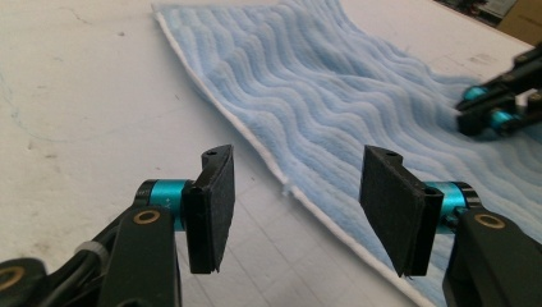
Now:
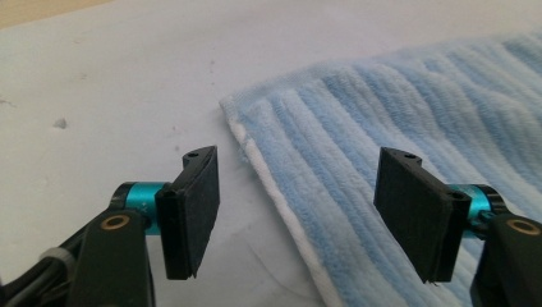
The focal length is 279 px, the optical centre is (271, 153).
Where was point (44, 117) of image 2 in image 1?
[110, 30]
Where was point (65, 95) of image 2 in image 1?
[120, 24]
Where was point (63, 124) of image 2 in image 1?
[121, 34]
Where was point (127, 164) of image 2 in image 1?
[159, 51]
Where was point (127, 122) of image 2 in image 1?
[157, 37]
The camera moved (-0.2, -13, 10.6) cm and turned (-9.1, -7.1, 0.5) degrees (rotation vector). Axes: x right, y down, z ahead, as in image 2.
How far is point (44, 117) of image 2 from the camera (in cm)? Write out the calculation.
Same point in image 1: (110, 30)
Lens distortion: small
Without the rotation = (110, 30) rotated by (9.1, 7.1, -0.5) degrees = (141, -16)
Shift in y = -16 - 117 = -133 px
Pixels from centre = -16 - 153 = -169 px
Depth = (focal length * move down - pixels from centre * move ahead) / shift = (279 * (-13) - (-169) * 10.6) / (-133) = (-3627 - (-1791.4)) / (-133) = -1835.6 / (-133) = 13.8 cm
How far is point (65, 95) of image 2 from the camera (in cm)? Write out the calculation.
Same point in image 1: (120, 24)
Lens distortion: small
Without the rotation = (120, 24) rotated by (9.1, 7.1, -0.5) degrees = (150, -23)
Shift in y = -23 - 95 = -118 px
Pixels from centre = -23 - 153 = -176 px
Depth = (focal length * move down - pixels from centre * move ahead) / shift = (279 * (-13) - (-176) * 10.6) / (-118) = (-3627 - (-1865.6)) / (-118) = -1761.4 / (-118) = 14.9 cm
